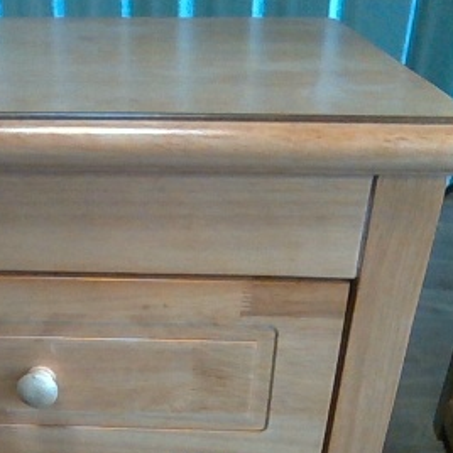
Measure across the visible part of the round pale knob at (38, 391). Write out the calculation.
Real span ≈ 2.7 cm
Edges: (38, 365), (38, 408)
Apparent span = 408 - 365 = 43 px
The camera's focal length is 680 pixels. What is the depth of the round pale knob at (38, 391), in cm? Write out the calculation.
Depth = focal length × real span / apparent span = 680 × 2.7 / 43 = 42.7 cm
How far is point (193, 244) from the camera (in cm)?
37.2
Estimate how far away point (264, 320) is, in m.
0.396
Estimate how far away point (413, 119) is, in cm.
33.0
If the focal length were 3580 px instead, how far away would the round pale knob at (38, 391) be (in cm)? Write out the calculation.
Depth = focal length × real span / apparent span = 3580 × 2.7 / 43 = 224.8 cm
